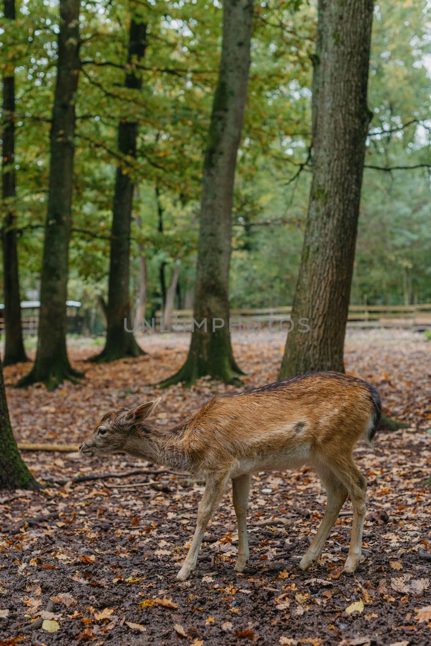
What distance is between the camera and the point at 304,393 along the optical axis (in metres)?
4.53

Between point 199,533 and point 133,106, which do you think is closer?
point 199,533

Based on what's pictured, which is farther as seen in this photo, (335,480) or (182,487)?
(182,487)

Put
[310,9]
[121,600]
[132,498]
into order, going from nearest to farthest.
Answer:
[121,600], [132,498], [310,9]

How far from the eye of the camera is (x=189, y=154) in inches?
677

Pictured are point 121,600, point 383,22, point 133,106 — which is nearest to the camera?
point 121,600

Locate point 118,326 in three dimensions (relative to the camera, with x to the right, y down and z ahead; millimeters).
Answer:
(-2878, 114, 17438)

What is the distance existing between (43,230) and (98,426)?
74.9ft

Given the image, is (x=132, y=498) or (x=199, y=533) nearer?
(x=199, y=533)

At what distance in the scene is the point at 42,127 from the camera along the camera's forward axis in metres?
15.5

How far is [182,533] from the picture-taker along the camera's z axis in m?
5.34

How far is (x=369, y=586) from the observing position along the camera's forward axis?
3996mm

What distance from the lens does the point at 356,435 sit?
14.6 ft

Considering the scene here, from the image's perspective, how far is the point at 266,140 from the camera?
1577cm

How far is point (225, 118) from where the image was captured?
11.9 meters

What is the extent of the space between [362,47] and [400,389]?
18.5ft

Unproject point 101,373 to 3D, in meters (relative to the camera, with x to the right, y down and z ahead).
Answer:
(-2.86, 1.27, 14.77)

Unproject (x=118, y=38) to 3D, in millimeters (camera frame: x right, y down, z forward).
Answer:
(-2378, -6966, 14406)

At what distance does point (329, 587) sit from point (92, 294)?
35.7m

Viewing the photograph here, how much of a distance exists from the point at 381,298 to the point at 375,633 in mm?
37662

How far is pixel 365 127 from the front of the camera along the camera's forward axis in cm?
803

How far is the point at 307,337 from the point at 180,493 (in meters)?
2.82

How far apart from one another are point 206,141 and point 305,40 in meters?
3.73
